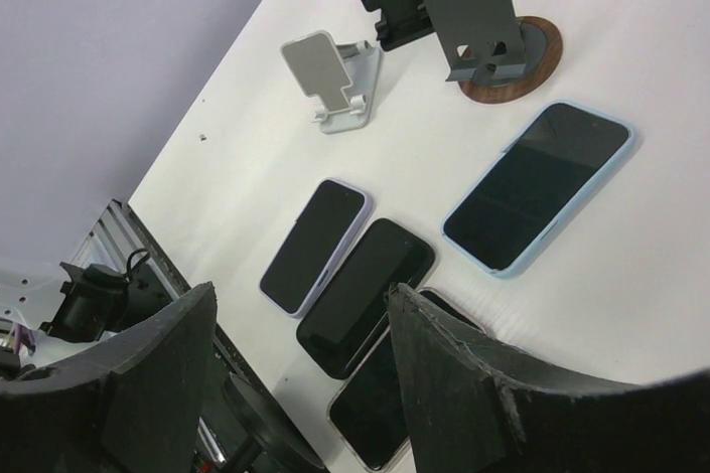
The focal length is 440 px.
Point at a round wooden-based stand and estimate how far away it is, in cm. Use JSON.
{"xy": [490, 91], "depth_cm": 40.4}
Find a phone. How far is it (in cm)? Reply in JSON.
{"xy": [570, 148], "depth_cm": 34.3}
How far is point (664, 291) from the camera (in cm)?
28.5
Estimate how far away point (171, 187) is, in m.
0.69
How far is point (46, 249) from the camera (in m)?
0.78
